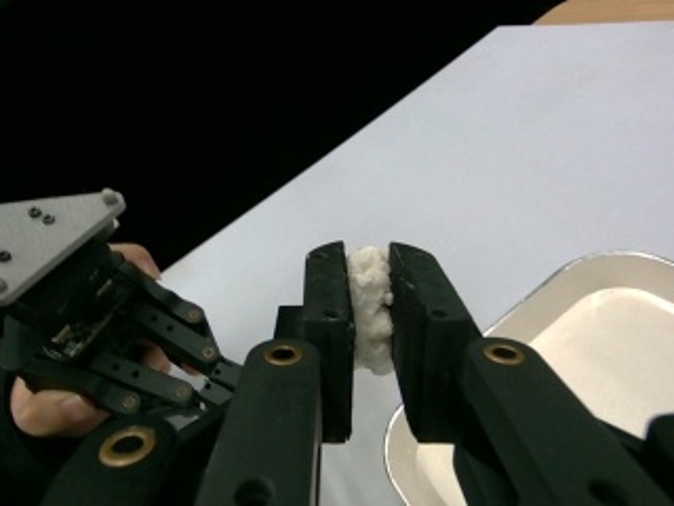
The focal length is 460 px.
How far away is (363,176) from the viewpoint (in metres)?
0.430

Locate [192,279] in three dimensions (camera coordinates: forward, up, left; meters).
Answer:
(0.450, -0.026, 0.143)

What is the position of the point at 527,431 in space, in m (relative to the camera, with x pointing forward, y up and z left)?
(0.054, -0.021, -0.022)

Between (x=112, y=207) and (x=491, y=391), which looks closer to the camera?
(x=491, y=391)

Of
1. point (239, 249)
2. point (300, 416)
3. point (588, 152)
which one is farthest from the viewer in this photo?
point (239, 249)

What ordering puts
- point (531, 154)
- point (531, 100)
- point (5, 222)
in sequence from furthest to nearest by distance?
1. point (531, 100)
2. point (531, 154)
3. point (5, 222)

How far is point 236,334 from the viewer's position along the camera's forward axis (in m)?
0.346

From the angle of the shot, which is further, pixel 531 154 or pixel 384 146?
pixel 384 146

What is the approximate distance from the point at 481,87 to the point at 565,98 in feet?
0.336

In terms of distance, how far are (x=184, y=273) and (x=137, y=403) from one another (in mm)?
285

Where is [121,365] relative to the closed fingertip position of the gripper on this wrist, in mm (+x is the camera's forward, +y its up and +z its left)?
(87, -43, 102)

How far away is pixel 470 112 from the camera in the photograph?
0.417 meters

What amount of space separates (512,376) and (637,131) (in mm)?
294

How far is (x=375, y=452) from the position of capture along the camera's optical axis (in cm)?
22.0

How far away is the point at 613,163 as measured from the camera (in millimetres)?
280

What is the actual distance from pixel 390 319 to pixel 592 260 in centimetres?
16.2

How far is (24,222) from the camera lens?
17.0cm

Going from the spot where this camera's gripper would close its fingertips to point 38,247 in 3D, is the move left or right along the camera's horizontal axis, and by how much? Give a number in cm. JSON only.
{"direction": "left", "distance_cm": 11.6}

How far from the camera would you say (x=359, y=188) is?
41.7 centimetres

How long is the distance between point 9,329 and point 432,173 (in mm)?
299

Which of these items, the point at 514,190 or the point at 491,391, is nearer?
the point at 491,391

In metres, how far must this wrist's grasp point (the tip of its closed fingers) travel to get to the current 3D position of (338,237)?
0.263

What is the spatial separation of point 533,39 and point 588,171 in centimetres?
24.7

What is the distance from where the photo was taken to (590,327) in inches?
8.25

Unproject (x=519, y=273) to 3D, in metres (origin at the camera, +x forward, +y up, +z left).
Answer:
(0.256, -0.011, -0.101)

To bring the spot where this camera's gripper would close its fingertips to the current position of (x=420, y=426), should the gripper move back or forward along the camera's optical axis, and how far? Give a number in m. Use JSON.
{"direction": "back", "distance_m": 0.031}

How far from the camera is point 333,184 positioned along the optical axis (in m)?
0.449
